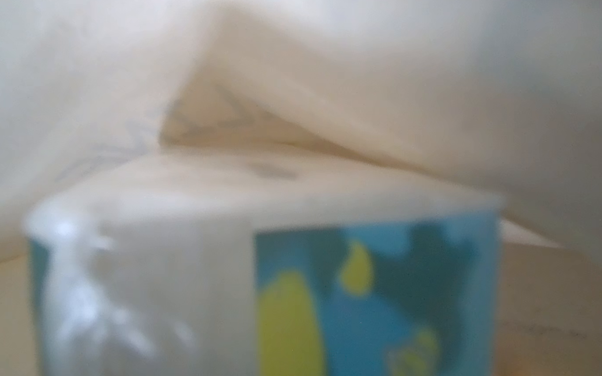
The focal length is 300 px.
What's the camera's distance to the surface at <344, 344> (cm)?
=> 6.7
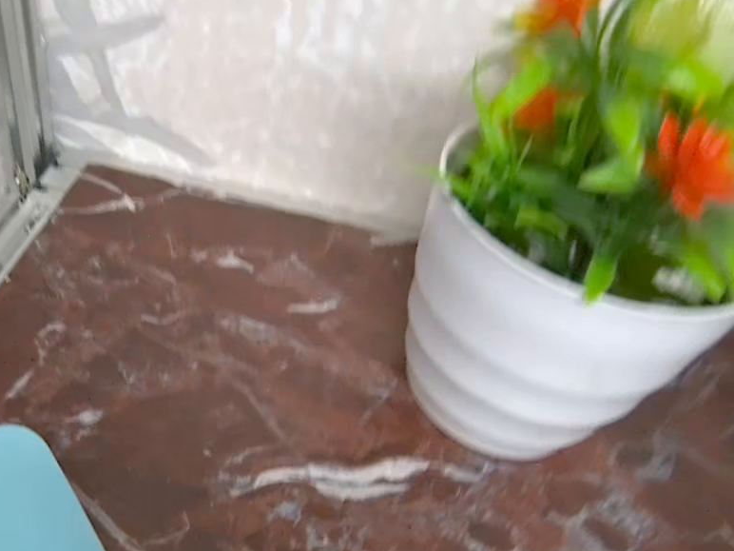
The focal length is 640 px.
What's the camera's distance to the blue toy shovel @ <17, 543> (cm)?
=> 22.8
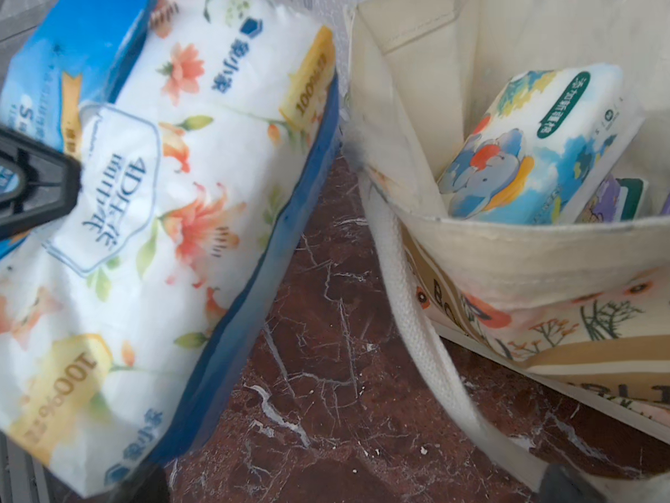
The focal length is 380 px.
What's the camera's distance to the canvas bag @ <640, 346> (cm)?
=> 17.6
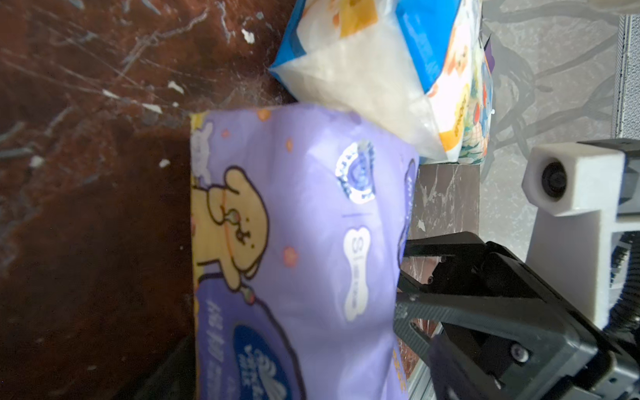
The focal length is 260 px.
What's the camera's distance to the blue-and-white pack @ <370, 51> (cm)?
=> 9.6
